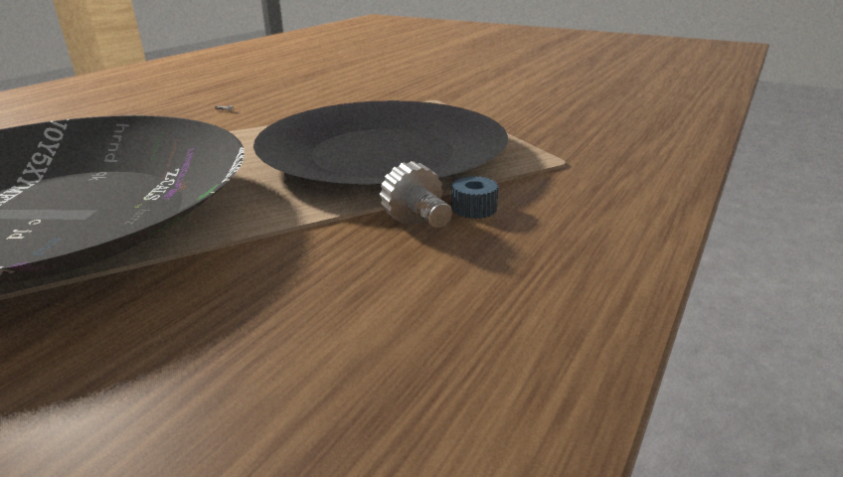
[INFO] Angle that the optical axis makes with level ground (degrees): 29 deg
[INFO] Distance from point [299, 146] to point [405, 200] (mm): 151 millimetres
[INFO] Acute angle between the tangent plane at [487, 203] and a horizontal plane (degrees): 89 deg
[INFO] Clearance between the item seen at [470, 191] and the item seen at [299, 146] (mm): 3 millimetres
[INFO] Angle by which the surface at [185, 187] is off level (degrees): 31 deg
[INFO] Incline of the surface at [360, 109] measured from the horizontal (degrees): 17 deg
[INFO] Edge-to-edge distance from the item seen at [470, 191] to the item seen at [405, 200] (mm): 10 millimetres
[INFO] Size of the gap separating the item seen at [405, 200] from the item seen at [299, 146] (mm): 4 millimetres
